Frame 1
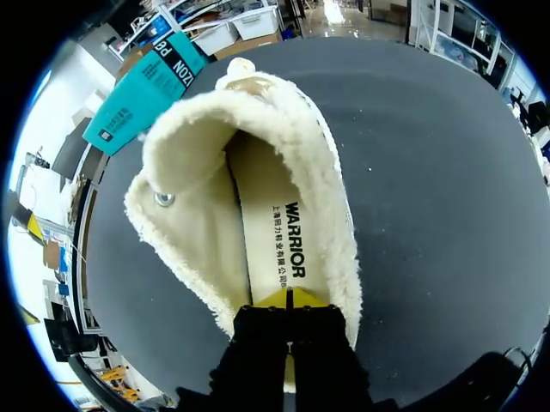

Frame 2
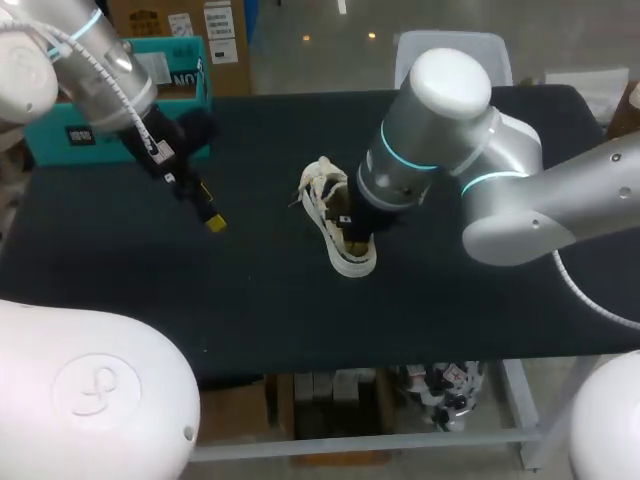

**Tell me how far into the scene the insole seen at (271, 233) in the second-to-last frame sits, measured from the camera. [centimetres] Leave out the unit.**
11.4

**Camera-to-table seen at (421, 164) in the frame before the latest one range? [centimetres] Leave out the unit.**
13.0

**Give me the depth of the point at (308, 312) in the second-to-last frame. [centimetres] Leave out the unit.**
7.1

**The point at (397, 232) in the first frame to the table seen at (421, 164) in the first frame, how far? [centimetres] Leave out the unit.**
7.4

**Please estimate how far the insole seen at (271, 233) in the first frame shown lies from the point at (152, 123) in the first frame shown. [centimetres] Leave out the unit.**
39.8

